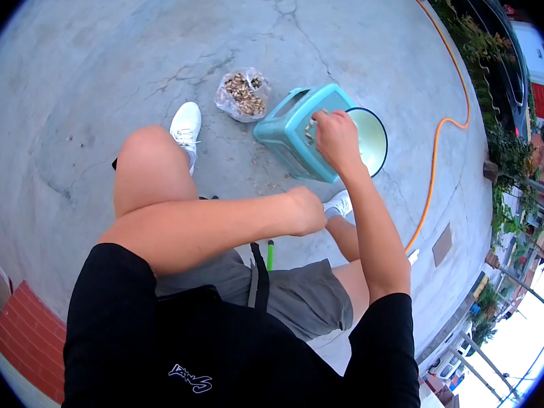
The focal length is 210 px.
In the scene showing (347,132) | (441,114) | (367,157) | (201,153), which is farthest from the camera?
(441,114)

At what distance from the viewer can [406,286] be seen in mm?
291

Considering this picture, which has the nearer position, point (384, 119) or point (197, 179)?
point (197, 179)

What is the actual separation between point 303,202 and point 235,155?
535mm

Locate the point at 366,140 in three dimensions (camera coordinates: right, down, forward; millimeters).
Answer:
(264, -176, 522)

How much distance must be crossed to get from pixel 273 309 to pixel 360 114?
0.545 metres

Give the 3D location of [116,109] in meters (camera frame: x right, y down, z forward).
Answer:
(-0.620, -0.377, 0.601)

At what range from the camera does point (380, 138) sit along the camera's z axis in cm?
50.9

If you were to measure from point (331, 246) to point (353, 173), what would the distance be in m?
0.764

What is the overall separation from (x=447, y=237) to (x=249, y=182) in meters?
1.849

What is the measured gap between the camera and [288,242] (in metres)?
0.980

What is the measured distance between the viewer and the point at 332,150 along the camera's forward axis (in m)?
0.354

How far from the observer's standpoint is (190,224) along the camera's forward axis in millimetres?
214

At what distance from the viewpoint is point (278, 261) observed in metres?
0.988

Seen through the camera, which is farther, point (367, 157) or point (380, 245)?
point (367, 157)

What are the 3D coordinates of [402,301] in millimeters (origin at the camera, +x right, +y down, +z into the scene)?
(222, 166, 277)

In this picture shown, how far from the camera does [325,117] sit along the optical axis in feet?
1.145

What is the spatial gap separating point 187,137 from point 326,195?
0.640 metres

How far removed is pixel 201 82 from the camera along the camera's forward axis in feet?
2.133

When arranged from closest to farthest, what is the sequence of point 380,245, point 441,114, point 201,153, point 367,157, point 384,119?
point 380,245 < point 367,157 < point 201,153 < point 384,119 < point 441,114

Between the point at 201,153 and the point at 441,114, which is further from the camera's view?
the point at 441,114

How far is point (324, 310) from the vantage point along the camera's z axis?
43.7cm

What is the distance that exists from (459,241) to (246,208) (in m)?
2.509
